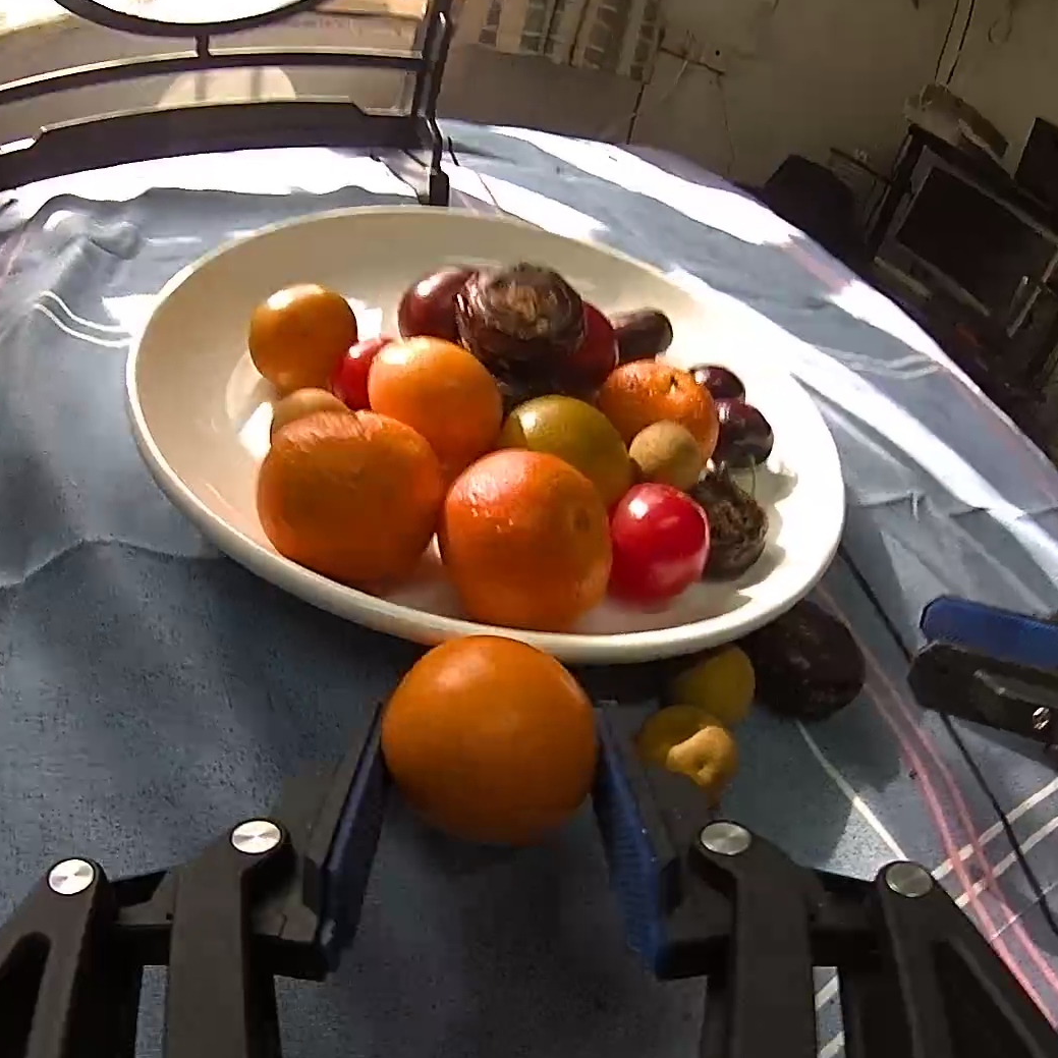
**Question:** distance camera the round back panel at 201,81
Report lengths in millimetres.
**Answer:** about 753 mm

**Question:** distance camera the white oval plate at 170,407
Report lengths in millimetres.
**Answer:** about 165 mm

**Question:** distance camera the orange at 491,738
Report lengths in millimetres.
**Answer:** about 97 mm

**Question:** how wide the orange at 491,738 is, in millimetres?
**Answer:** about 38 mm

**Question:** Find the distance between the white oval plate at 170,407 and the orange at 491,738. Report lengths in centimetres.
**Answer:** about 13.8 cm

